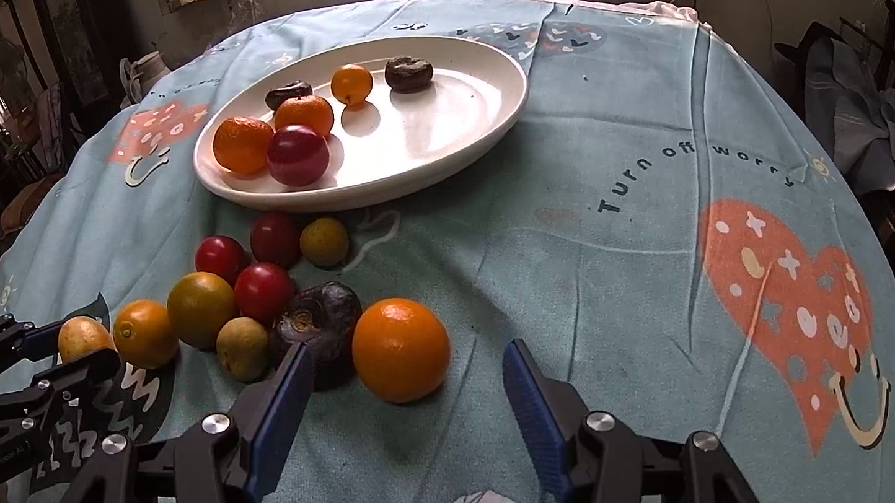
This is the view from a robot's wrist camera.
**Is the small orange small enough across to fit a 0.8 in opening? Yes or no?**
No

**Which one is closer up, the small orange or the white plate?**
It's the small orange.

**how far the wrinkled dark date seen at (320, 331) from the small orange seen at (400, 349)**
It's about 1.6 in.

**How far into the scene is the wrinkled dark date, counting from the camera?**
I'd say 6.0 in.

